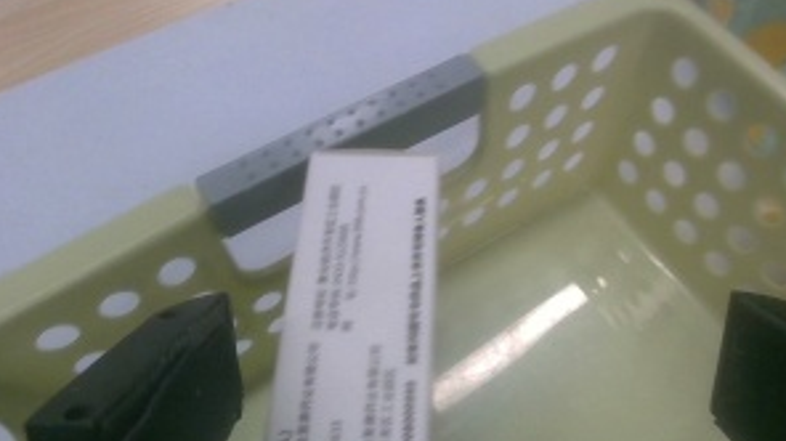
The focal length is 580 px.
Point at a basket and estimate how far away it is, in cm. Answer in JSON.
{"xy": [657, 187], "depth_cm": 20.2}
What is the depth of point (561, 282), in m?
0.22
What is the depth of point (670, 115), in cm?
18.2
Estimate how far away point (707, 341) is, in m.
0.20
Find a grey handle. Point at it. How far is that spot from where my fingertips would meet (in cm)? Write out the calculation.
Where the fingertips would meet: at (469, 322), depth ~ 11.4 cm
Grey handle: at (248, 189), depth ~ 13.6 cm
Ahead = object depth - fingertip depth = 13.6 - 11.4 = 2.2 cm
Right of the fingertips ~ -5.0 cm
Down from the fingertips ~ -3.0 cm
Straight-line distance = sqrt(ahead**2 + right**2 + down**2) = sqrt(2.2**2 + (-5.0)**2 + (-3.0)**2) = 6.2 cm
